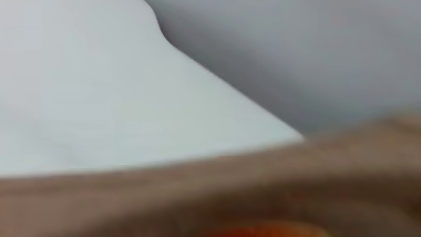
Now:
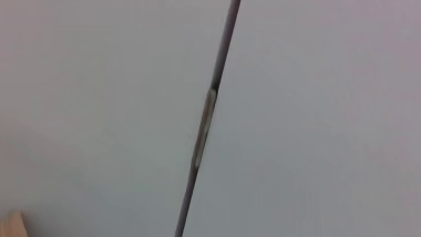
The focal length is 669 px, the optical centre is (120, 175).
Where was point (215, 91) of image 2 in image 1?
out of view
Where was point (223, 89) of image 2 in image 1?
out of view
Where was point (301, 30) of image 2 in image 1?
out of view
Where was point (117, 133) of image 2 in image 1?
out of view
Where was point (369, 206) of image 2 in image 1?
out of view
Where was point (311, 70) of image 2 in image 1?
out of view
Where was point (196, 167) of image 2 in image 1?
out of view
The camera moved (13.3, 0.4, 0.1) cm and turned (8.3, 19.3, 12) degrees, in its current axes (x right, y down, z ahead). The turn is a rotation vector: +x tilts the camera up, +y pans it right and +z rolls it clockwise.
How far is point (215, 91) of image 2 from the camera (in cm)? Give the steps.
In image 1: out of view, so can't triangulate
Depth: about 32.1 cm
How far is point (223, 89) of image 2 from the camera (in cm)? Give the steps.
In image 1: out of view, so can't triangulate
Depth: about 31.9 cm
